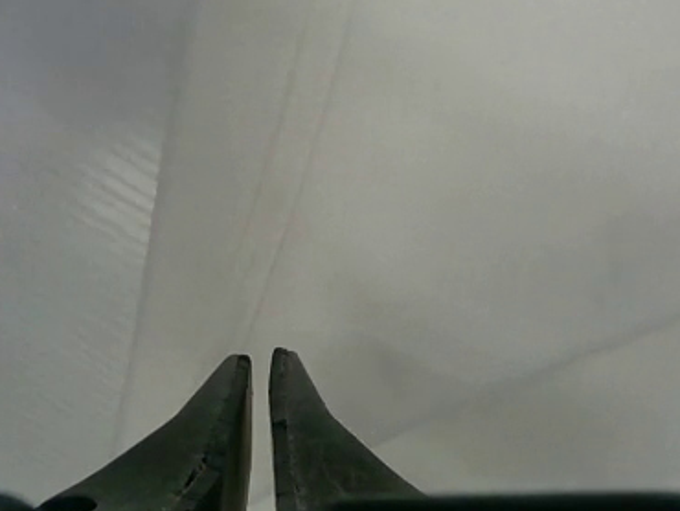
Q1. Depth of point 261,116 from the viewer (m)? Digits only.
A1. 0.189

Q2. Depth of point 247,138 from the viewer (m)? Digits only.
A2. 0.191

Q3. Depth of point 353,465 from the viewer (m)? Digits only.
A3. 0.087

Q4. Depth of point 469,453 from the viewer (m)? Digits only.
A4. 0.201

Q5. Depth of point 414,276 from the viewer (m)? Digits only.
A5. 0.193

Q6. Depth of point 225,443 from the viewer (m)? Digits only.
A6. 0.095

